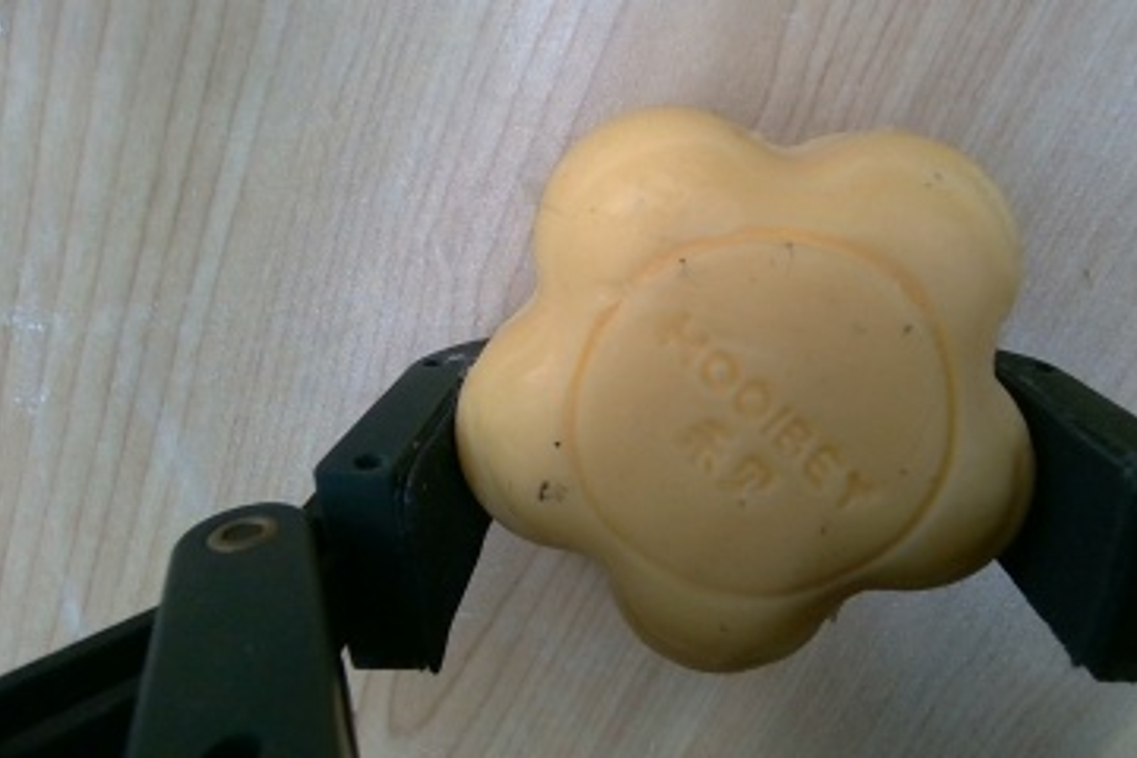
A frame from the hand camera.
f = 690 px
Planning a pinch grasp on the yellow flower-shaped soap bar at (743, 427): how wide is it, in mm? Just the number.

54

